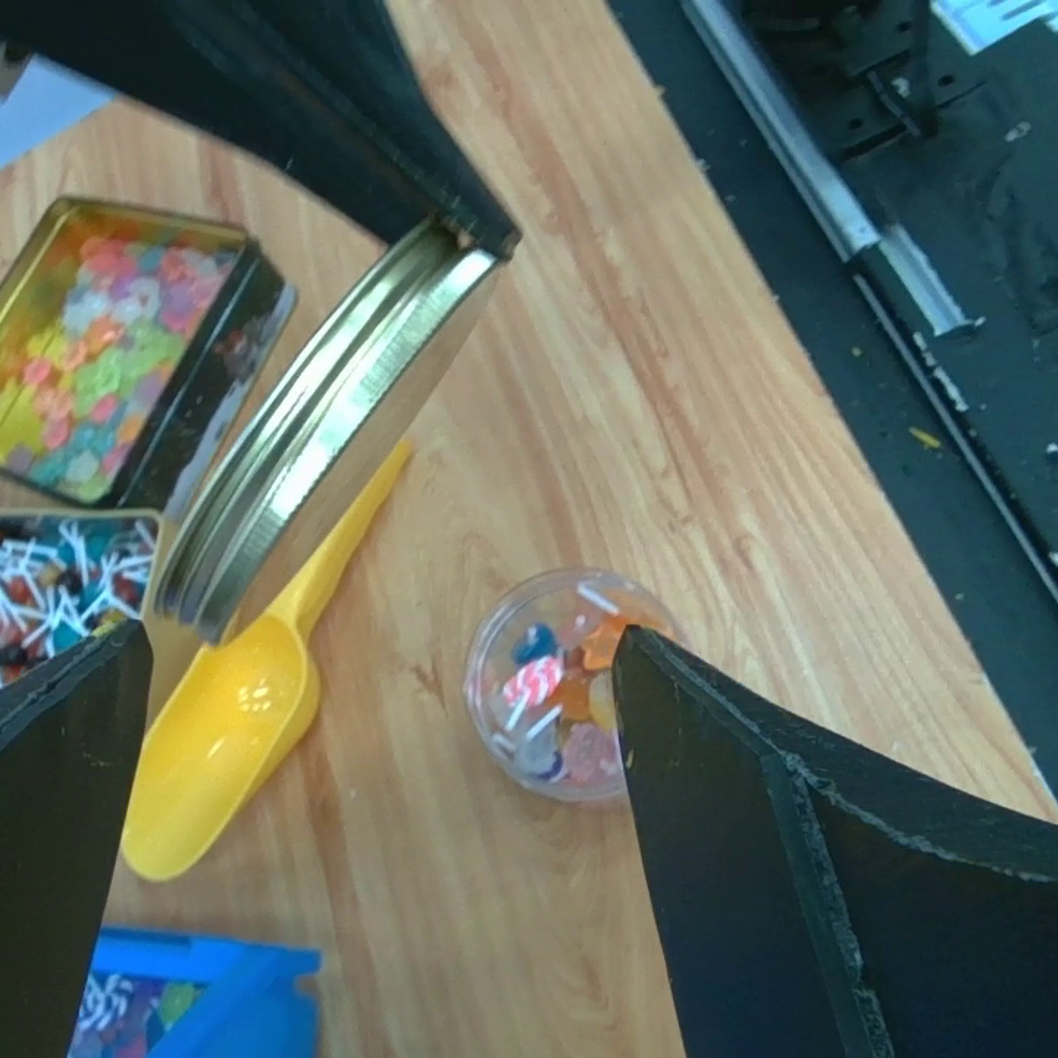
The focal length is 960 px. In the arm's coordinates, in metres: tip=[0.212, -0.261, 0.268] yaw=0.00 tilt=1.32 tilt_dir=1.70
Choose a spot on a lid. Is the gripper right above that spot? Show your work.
Lid: at (318, 438)
Where the gripper would land: (682, 840)
Gap right in the picture ~ 0.005 m (measured parallel to the ground, though from here the point appears left of the landing spot)
Gap up in the picture ~ 0.021 m
Picture right, in the arm's axes = (cos(yaw), sin(yaw)) = (cos(0.00), sin(0.00)) = (1.000, 0.000)
Picture up, in the arm's axes = (-sin(yaw), cos(yaw)) = (0.000, 1.000)
Move = gap right * picture right + gap up * picture up = 0.005 * (1.000, 0.000) + 0.021 * (0.000, 1.000) = (0.005, 0.021) m
Target = tip + move = (0.212, -0.261) + (0.005, 0.021) = (0.217, -0.240) m
Length of the move = sqrt(0.005**2 + 0.021**2) = 0.022 m
Lined up (within 0.02 m)? 0.022 >= 0.02, so no
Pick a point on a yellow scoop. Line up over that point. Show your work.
Yellow scoop: at (232, 722)
Where the gripper would land: (682, 840)
Gap right in the picture ~ -0.188 m
Gap up in the picture ~ 0.056 m
Picture right, in the arm's axes = (cos(yaw), sin(yaw)) = (cos(0.00), sin(0.00)) = (1.000, 0.000)
Picture up, in the arm's axes = (-sin(yaw), cos(yaw)) = (0.000, 1.000)
Move = gap right * picture right + gap up * picture up = -0.188 * (1.000, 0.000) + 0.056 * (0.000, 1.000) = (-0.188, 0.056) m
Target = tip + move = (0.212, -0.261) + (-0.188, 0.056) = (0.024, -0.205) m
Length of the move = sqrt((-0.188)**2 + 0.056**2) = 0.196 m
Lined up already (within 0.02 m)? 0.196 >= 0.02, so no
